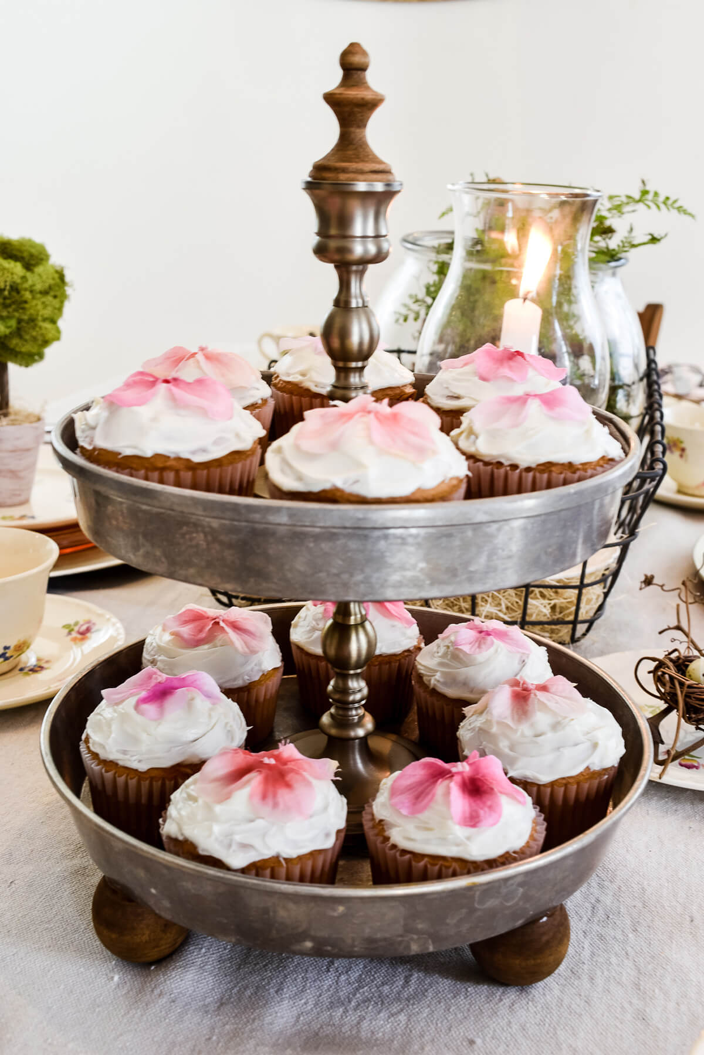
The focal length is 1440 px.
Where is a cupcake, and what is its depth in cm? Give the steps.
Location: (366, 455)
Endpoints: (265, 459), (462, 455)
Size in pixels = √((462 − 265)² + (459 − 455)²) = 197 px
Actual size ≈ 8.5 cm
Depth = focal length × actual size ÷ size in pixels = 1440 × 8.5 ÷ 197 = 62.1 cm
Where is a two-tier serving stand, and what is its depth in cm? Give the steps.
Location: (352, 576)
Endpoints: (340, 949), (352, 44)
Size in pixels = √((352 − 340)² + (949 − 44)²) = 905 px
Actual size ≈ 39.6 cm
Depth = focal length × actual size ÷ size in pixels = 1440 × 39.6 ÷ 905 = 63.0 cm
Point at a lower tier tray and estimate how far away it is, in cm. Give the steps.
Location: (354, 890)
Endpoints: (84, 839), (624, 864)
Size in pixels = √((624 − 84)² + (864 − 839)²) = 541 px
Actual size ≈ 23.8 cm
Depth = focal length × actual size ÷ size in pixels = 1440 × 23.8 ÷ 541 = 63.3 cm
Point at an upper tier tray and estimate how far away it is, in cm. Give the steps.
Location: (343, 535)
Endpoints: (81, 527), (605, 535)
Size in pixels = √((605 − 81)² + (535 − 527)²) = 524 px
Actual size ≈ 21.9 cm
Depth = focal length × actual size ÷ size in pixels = 1440 × 21.9 ÷ 524 = 60.2 cm
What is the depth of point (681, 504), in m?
1.317
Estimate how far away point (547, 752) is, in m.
0.709
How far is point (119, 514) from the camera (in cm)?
62.6
